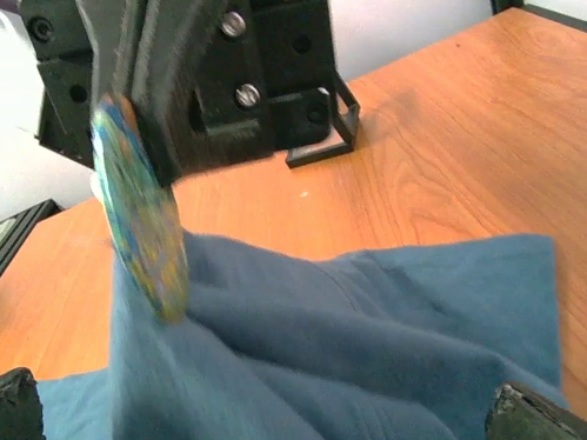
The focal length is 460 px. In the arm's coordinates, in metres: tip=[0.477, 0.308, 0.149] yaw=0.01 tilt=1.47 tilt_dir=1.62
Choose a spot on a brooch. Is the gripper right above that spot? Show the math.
Brooch: pixel (141, 227)
Going straight down, the gripper lands at: (265, 393)
Offset right in the image ≈ -0.005 m
Offset up in the image ≈ 0.006 m
Image right, in the arm's axes = (cos(yaw), sin(yaw)) = (cos(0.01), sin(0.01)) = (1.000, 0.010)
Image up, in the arm's axes = (-sin(yaw), cos(yaw)) = (-0.010, 1.000)
Move = offset right * image right + offset up * image up = -0.005 * (1.000, 0.010) + 0.006 * (-0.010, 1.000) = (-0.005, 0.006) m
New position = tip + move = (0.477, 0.308) + (-0.005, 0.006) = (0.472, 0.314) m
Length of the move = sqrt((-0.005)^2 + 0.006^2) = 0.008 m
Lined up (within 0.02 m)? 0.008 < 0.02, so yes
